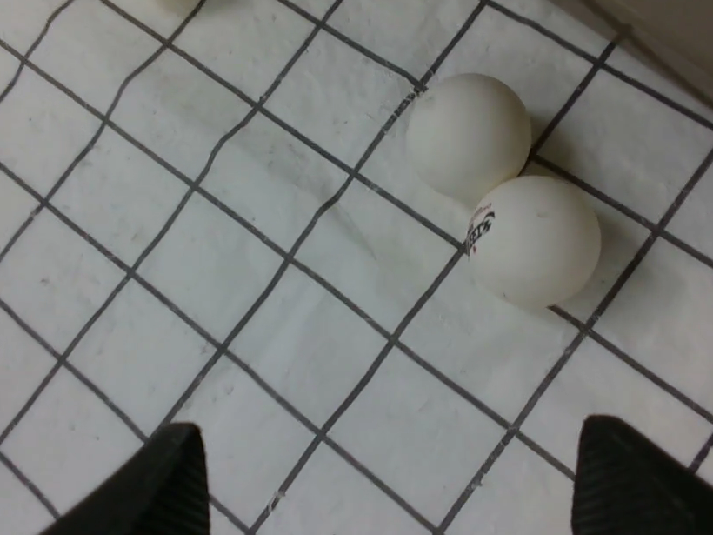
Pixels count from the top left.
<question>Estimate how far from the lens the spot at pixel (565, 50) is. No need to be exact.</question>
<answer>The spot at pixel (565, 50) sits about 21 centimetres away.</answer>
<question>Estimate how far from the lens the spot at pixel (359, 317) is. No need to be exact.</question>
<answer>The spot at pixel (359, 317) sits about 21 centimetres away.</answer>
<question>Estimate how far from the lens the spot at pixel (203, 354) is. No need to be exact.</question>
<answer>The spot at pixel (203, 354) sits about 22 centimetres away.</answer>
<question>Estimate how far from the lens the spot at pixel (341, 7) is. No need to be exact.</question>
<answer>The spot at pixel (341, 7) sits about 22 centimetres away.</answer>
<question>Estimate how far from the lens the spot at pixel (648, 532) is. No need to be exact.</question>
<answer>The spot at pixel (648, 532) sits about 9 centimetres away.</answer>
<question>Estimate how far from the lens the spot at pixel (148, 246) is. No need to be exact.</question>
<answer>The spot at pixel (148, 246) sits about 22 centimetres away.</answer>
